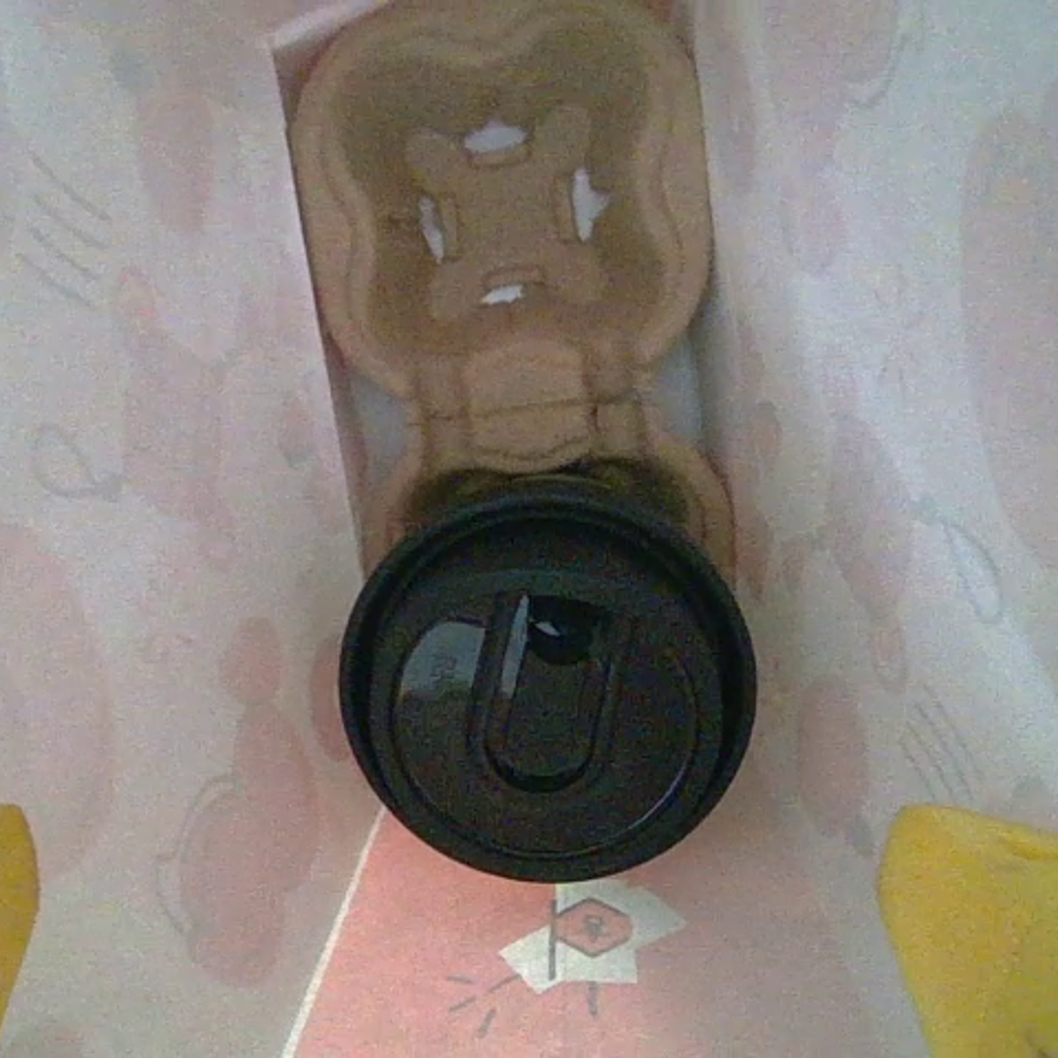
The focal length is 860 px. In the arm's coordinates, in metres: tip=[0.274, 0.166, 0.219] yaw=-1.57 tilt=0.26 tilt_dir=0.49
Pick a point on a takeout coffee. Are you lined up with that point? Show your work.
Takeout coffee: at (547, 682)
Spot straight below the gripper: (507, 613)
Error right in the image ≈ 0.008 m
Error up in the image ≈ -0.015 m
Image right, in the arm's axes = (cos(yaw), sin(yaw)) = (cos(-1.57), sin(-1.57)) = (0.001, -1.000)
Image up, in the arm's axes = (-sin(yaw), cos(yaw)) = (1.000, 0.001)
Move = error right × image right + error up × image up = 0.008 × (0.001, -1.000) + (-0.015) × (1.000, 0.001) = (-0.015, -0.008) m
New position = tip + move = (0.274, 0.166) + (-0.015, -0.008) = (0.259, 0.158) m
Distance to move = √((-0.015)² + (-0.008)²) = 0.017 m
Lined up (within 0.02 m)? 0.017 < 0.02, so yes
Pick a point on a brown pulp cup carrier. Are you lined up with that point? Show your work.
Brown pulp cup carrier: at (503, 199)
Spot straight below the gripper: (507, 613)
Error right in the image ≈ -0.011 m
Error up in the image ≈ 0.093 m
Image right, in the arm's axes = (cos(yaw), sin(yaw)) = (cos(-1.57), sin(-1.57)) = (0.001, -1.000)
Image up, in the arm's axes = (-sin(yaw), cos(yaw)) = (1.000, 0.001)
Move = error right × image right + error up × image up = -0.011 × (0.001, -1.000) + 0.093 × (1.000, 0.001) = (0.093, 0.011) m
New position = tip + move = (0.274, 0.166) + (0.093, 0.011) = (0.367, 0.177) m
Distance to move = √(0.093² + 0.011²) = 0.094 m
Lined up (within 0.02 m)? 0.094 ≥ 0.02, so no
